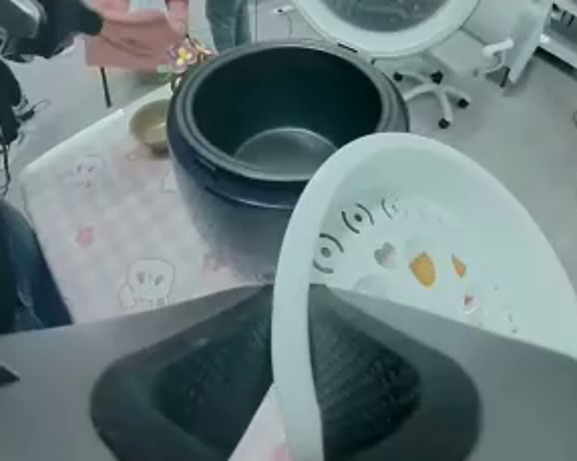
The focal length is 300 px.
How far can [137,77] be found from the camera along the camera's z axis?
1.726m

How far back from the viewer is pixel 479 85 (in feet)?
5.951

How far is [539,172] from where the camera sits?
4.922 ft

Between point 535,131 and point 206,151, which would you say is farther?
point 535,131

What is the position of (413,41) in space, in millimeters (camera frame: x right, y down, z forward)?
(149, -214, 292)

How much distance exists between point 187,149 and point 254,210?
0.283ft

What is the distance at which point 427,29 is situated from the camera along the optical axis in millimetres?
273

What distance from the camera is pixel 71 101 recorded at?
1683mm

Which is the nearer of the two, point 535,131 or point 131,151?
point 131,151

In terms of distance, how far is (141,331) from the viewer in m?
0.079

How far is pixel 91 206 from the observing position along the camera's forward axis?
48.9 centimetres

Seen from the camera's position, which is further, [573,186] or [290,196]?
[573,186]

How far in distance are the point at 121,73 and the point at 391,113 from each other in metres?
2.125

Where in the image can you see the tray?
[447,244]

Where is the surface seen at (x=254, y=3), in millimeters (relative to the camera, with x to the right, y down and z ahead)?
(-343, -2060, 2277)

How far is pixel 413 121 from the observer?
1.638 metres

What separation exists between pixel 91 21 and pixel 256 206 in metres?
0.250

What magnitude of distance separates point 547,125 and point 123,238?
252.0cm
